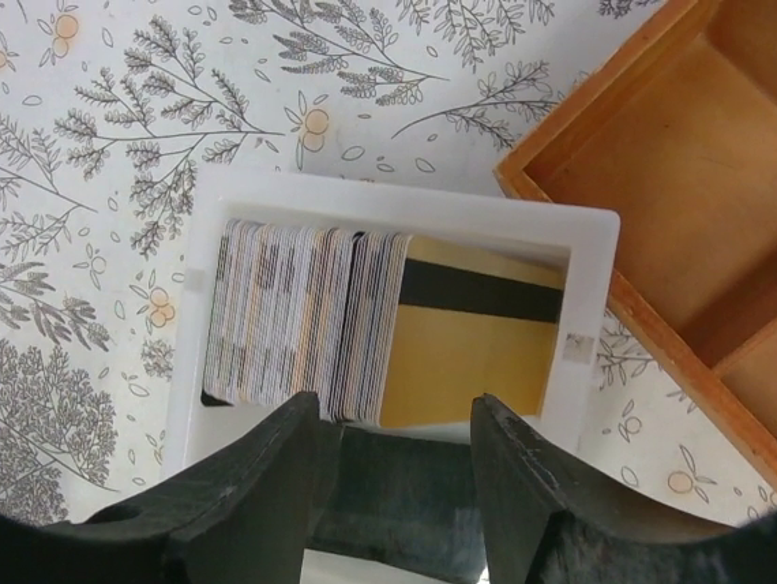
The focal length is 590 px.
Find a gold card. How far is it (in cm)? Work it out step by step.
Location: (476, 349)
Opposite edges: (460, 421), (488, 250)
Apparent size = √((488 - 460)² + (421 - 250)²) = 173 px
True size ≈ 4.9 cm
Distance = focal length · true size / apparent size = 590 · 4.9 / 173 = 16.7 cm
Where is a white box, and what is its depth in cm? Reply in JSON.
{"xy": [590, 238], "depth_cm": 14.5}
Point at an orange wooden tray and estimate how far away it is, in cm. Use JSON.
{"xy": [768, 205], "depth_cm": 20.1}
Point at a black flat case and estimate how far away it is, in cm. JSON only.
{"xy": [415, 497], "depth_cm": 23.5}
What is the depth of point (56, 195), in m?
0.281
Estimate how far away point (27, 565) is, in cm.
3.9
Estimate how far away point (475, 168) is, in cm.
22.9
